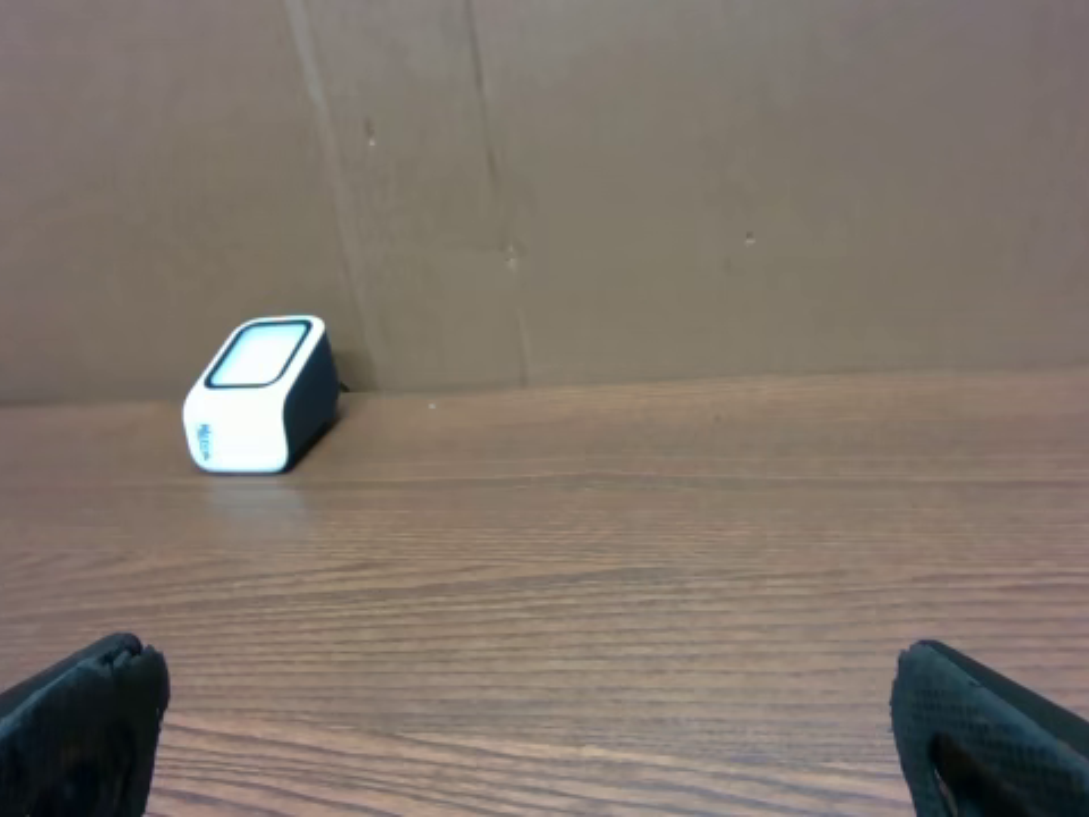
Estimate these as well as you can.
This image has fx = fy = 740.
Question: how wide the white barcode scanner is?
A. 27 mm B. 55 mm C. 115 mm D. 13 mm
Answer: C. 115 mm

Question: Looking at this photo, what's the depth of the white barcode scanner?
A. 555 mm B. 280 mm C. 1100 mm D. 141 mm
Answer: A. 555 mm

